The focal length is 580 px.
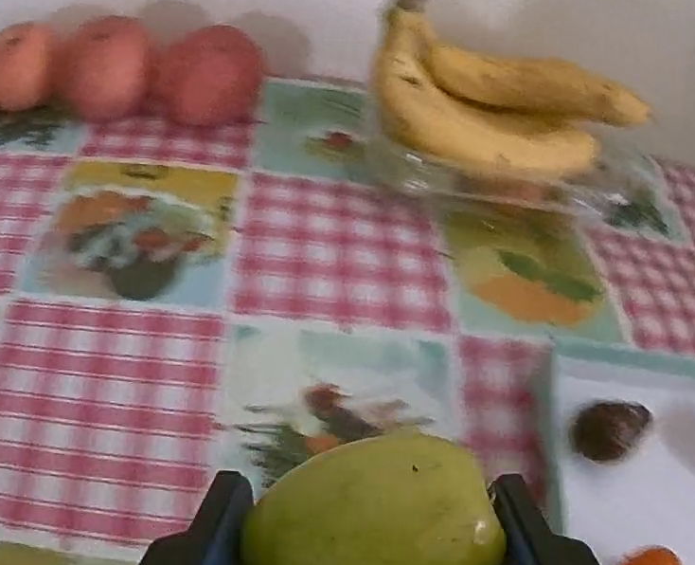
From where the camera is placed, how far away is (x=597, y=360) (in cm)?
29.7

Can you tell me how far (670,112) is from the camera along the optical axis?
48.2cm

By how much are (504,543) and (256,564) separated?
0.147 feet

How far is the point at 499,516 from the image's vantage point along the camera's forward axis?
0.098 m

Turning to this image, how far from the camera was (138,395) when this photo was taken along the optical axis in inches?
10.32

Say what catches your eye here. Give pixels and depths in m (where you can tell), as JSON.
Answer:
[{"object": "glass dish", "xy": [505, 191]}, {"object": "green mango", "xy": [374, 552], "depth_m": 0.087}]

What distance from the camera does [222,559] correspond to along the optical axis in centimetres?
8.8

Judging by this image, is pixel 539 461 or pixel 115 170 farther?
pixel 115 170

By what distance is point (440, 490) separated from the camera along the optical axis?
0.092 meters

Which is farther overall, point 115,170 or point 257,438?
point 115,170

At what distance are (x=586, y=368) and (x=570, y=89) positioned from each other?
0.624 ft

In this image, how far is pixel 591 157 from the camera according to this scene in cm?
37.2

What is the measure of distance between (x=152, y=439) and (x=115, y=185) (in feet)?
0.571

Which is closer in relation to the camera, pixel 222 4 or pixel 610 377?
pixel 610 377

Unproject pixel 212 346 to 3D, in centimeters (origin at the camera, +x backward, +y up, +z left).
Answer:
(-28.6, -3.1, 6.8)

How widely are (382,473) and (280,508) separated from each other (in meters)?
0.019

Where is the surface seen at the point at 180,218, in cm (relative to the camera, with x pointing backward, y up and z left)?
(-33.5, 3.9, 9.9)

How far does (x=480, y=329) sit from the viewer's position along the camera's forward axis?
1.049ft
